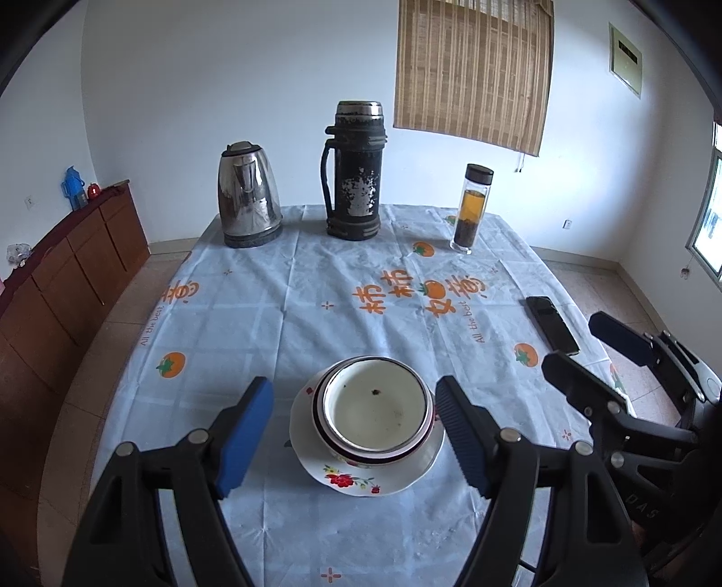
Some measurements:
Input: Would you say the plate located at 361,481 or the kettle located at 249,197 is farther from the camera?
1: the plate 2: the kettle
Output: 2
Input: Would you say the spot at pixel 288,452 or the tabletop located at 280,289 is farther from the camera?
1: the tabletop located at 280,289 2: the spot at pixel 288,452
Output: 1
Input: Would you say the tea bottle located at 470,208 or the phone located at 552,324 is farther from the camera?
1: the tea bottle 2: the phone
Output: 1
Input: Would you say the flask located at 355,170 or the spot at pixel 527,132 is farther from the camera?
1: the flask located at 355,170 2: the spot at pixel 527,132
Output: 2
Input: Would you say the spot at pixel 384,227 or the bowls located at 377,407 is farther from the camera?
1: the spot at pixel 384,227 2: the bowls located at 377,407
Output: 1
